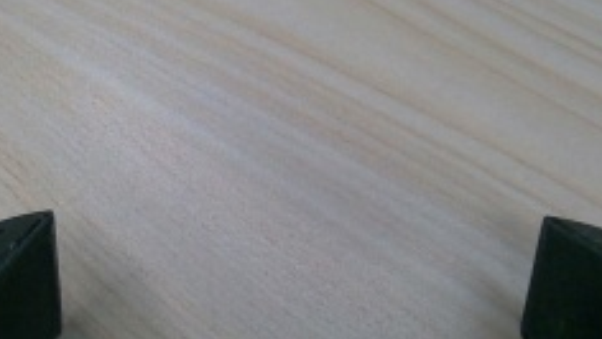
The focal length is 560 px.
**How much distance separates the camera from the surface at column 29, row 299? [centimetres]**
Maybe 6.6 cm.

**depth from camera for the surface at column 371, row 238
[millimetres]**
About 111 mm.

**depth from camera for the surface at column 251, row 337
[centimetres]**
I'd estimate 9.8 cm.

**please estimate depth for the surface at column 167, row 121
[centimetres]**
Close to 12.1 cm.

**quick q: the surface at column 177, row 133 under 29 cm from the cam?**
Yes

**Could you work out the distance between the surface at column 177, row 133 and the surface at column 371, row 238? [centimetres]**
It's about 4.7 cm.

